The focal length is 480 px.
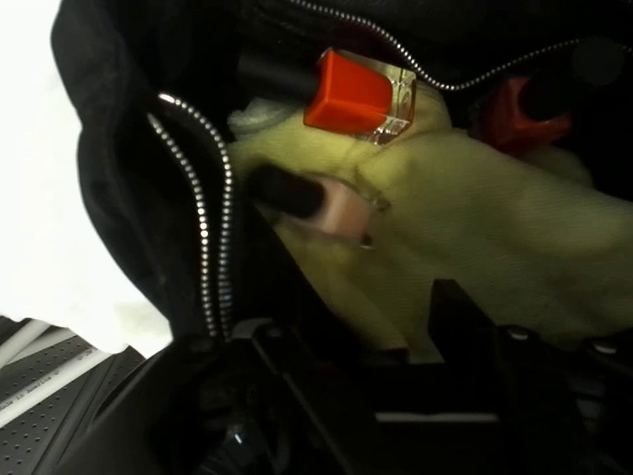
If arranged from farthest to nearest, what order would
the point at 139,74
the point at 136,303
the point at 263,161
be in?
the point at 136,303, the point at 263,161, the point at 139,74

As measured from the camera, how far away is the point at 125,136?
13.0cm

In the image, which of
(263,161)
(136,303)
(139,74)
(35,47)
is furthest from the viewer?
(136,303)

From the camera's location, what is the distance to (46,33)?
0.27 m

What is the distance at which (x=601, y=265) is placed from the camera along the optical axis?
209mm

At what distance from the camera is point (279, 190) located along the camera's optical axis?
0.21 meters

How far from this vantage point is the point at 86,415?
3.55 inches

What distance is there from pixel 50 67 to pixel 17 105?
0.04 m

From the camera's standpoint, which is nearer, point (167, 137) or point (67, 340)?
point (167, 137)

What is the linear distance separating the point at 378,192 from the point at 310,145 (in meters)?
0.04

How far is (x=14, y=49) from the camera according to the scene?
275 millimetres

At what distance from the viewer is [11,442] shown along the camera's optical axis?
0.78 meters

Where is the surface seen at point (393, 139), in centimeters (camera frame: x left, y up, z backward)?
(-3.5, 4.4, -22.2)

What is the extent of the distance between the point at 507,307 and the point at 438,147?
87 mm

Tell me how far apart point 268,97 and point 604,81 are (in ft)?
0.41

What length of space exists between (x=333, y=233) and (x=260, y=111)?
66 millimetres

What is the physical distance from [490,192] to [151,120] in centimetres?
14.3

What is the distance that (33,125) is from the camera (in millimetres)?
295

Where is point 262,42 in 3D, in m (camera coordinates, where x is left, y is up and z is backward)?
(0.023, 0.081, -0.201)

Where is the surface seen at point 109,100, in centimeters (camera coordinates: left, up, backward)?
(5.4, 3.6, -12.3)

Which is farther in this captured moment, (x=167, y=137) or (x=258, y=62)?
(x=258, y=62)

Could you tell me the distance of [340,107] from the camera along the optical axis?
0.668 ft

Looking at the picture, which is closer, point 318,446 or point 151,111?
point 318,446
